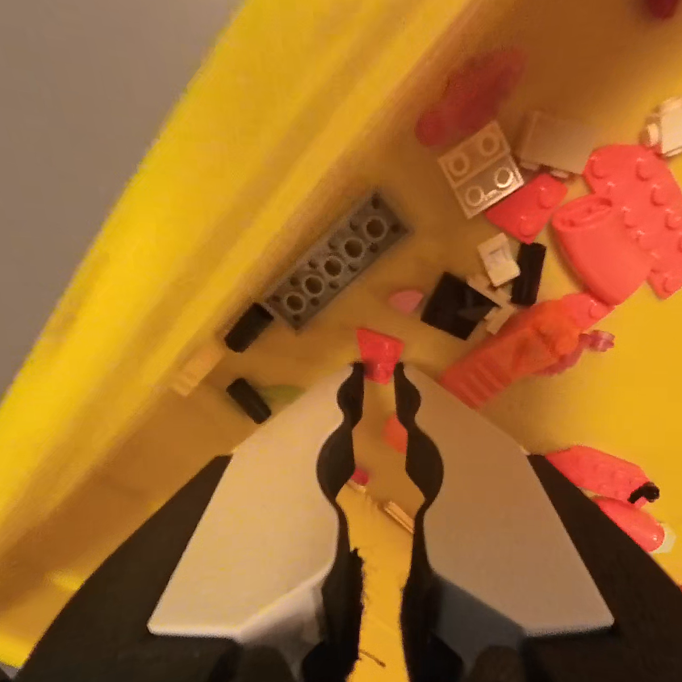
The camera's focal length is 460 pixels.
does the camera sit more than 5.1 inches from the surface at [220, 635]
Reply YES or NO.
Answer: NO
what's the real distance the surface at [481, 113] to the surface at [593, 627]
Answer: 11.2 centimeters or so.
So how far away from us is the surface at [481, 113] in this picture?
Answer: Estimated at 11.7 centimeters.
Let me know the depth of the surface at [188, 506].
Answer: Around 8.2 centimeters.
